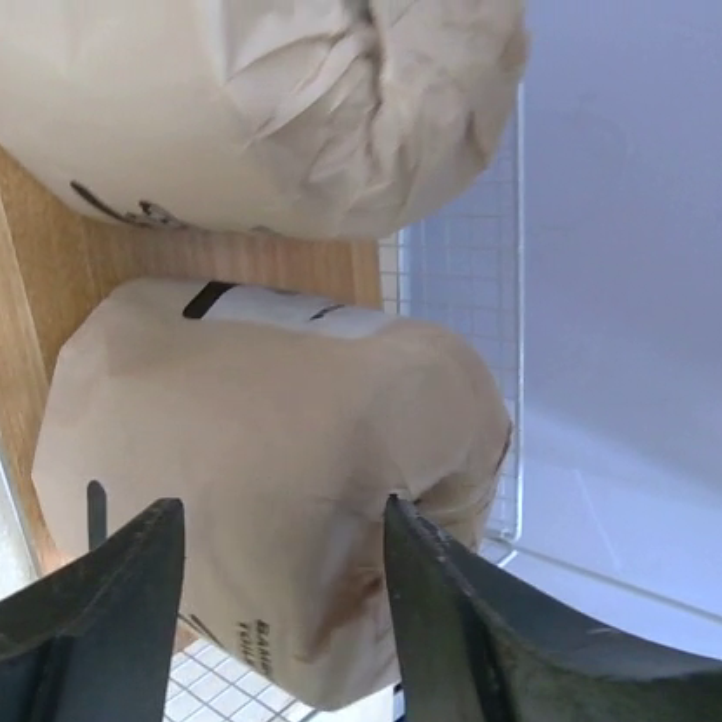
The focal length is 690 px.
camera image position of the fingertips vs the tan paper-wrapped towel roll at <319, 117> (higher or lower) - Lower.
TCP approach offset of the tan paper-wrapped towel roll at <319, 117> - 0.044 meters.
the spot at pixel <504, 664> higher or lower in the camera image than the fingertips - Lower.
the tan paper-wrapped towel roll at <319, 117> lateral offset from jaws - 0.007 meters right.
